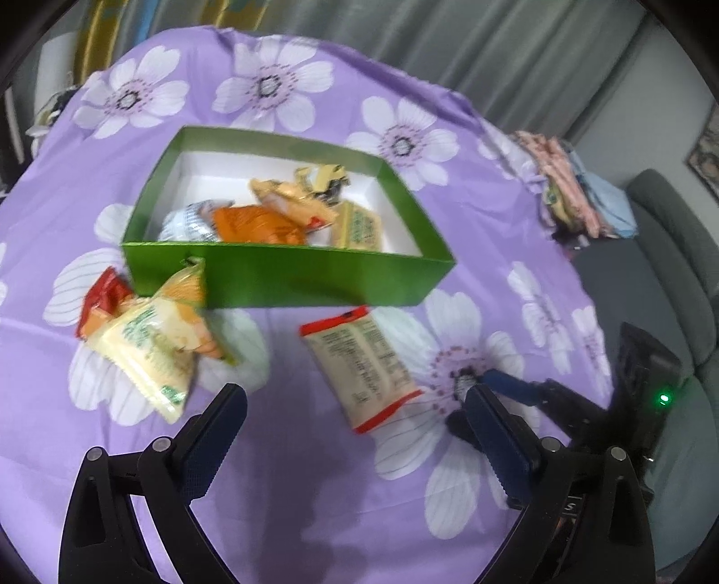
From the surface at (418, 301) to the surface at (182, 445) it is 9.9 inches.
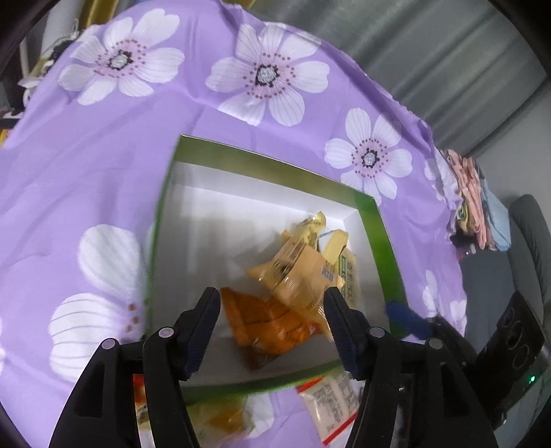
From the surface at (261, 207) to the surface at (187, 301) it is 5.6 inches.
